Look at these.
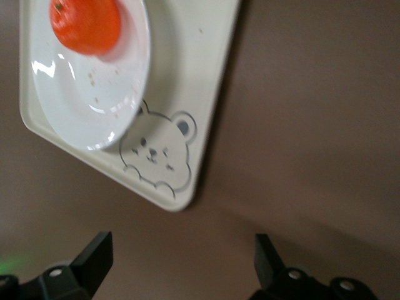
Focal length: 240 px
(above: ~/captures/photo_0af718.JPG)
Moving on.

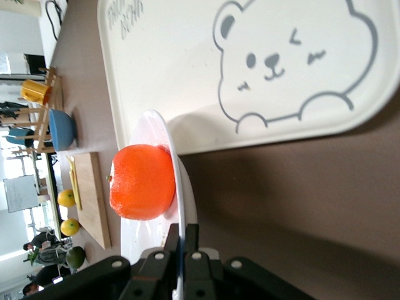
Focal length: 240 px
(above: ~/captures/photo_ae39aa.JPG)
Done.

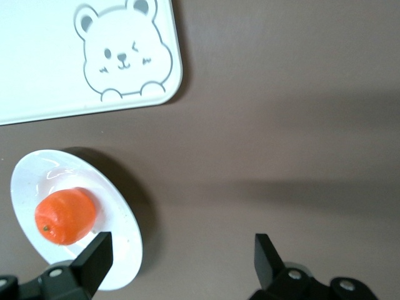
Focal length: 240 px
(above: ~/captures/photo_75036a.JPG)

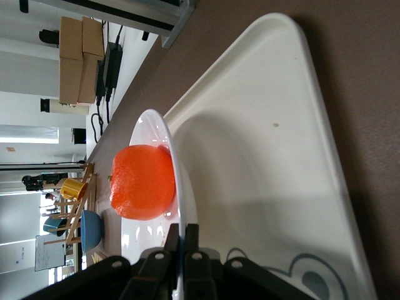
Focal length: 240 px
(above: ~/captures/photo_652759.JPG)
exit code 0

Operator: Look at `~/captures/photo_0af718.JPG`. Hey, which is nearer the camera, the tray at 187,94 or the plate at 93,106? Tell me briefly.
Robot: The closer one is the tray.
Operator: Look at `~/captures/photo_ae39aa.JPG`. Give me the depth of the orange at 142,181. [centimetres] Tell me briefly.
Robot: About 20.4 cm.
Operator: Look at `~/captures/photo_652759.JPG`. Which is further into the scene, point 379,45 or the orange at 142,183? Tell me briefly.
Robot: I'd go with the orange at 142,183.
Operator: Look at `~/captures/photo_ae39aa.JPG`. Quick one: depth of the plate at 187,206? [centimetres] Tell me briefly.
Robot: The depth is 16.8 cm.
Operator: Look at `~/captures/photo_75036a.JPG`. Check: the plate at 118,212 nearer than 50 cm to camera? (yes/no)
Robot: Yes
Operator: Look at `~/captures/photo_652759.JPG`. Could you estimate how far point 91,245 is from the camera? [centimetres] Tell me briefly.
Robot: Close to 74.7 cm.
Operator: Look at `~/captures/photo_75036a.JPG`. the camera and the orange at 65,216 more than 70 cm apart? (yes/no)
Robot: No
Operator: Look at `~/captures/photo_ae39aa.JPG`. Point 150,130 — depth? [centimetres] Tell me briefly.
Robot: Maybe 24.8 cm.
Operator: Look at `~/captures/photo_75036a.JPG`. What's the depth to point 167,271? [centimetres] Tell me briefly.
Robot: Estimated at 34.9 cm.
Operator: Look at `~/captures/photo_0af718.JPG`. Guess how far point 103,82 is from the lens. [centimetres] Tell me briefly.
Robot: Looks like 32.2 cm.
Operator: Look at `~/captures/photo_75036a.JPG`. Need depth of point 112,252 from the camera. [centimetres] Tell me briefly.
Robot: 14.9 cm or so.
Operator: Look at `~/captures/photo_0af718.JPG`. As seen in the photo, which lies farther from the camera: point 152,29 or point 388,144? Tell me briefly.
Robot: Farther: point 152,29
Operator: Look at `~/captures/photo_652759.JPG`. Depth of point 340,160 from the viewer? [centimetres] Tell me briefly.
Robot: The camera is 12.8 cm from point 340,160.
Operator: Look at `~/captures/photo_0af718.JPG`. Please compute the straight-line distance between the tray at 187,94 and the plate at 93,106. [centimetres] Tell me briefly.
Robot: Looks like 15.9 cm.
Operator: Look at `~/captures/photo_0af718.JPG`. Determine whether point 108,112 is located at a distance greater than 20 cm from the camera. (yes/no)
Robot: Yes
